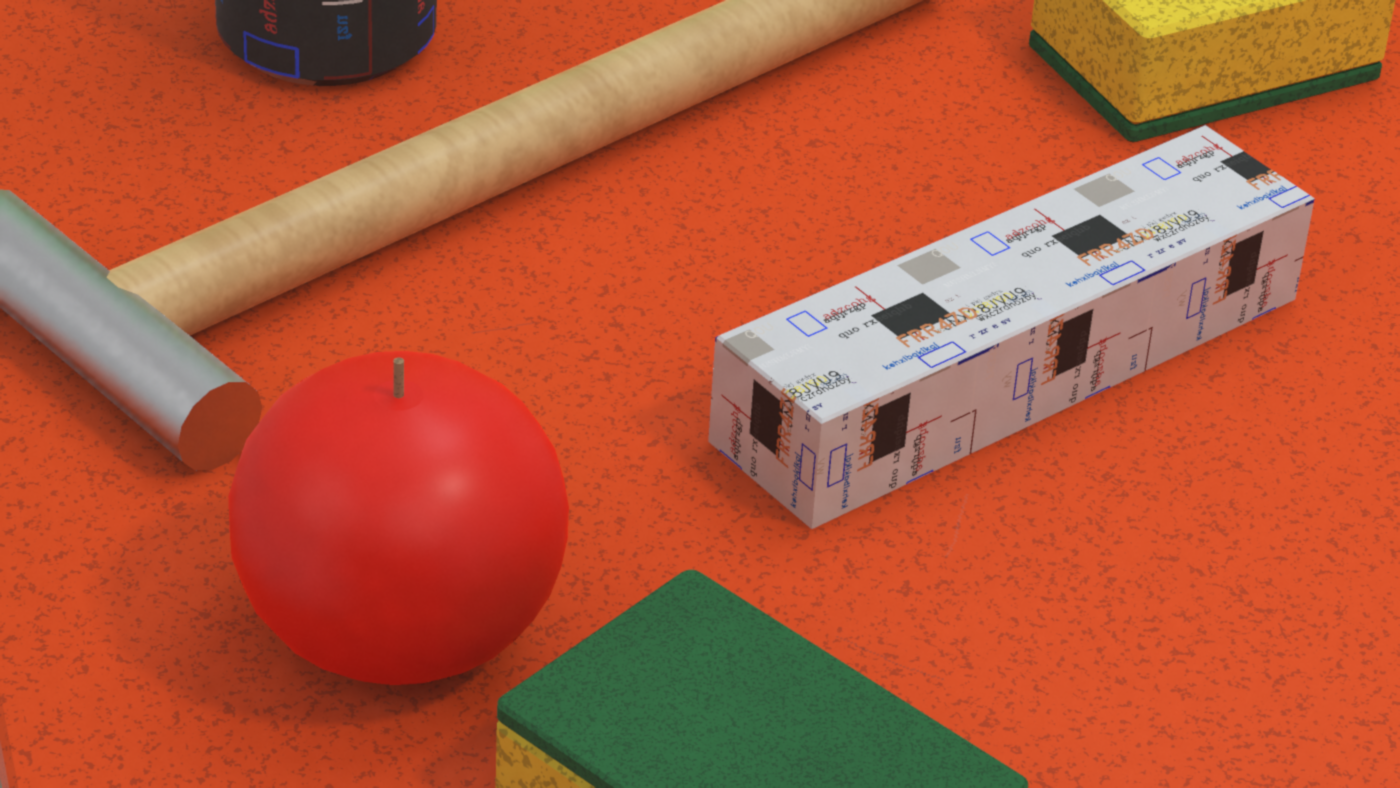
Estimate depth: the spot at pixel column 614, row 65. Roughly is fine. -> 105 cm
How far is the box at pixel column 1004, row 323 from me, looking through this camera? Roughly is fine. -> 94 cm
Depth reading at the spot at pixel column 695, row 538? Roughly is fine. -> 92 cm
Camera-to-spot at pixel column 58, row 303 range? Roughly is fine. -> 95 cm
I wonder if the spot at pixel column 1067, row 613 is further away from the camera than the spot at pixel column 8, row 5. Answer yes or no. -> No
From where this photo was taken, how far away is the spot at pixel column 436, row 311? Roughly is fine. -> 99 cm
